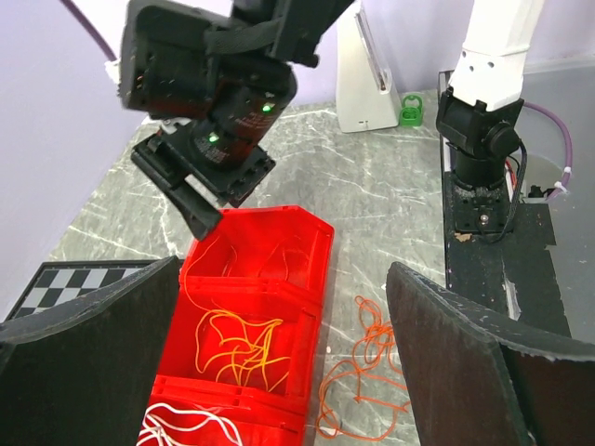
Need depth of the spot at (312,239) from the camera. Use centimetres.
about 50.5 centimetres

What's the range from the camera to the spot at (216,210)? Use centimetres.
about 34.2 centimetres

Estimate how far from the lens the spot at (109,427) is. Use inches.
about 3.7 inches

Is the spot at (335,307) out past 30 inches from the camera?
no

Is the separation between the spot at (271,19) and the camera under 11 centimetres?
no

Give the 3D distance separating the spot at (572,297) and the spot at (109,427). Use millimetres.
about 461 millimetres

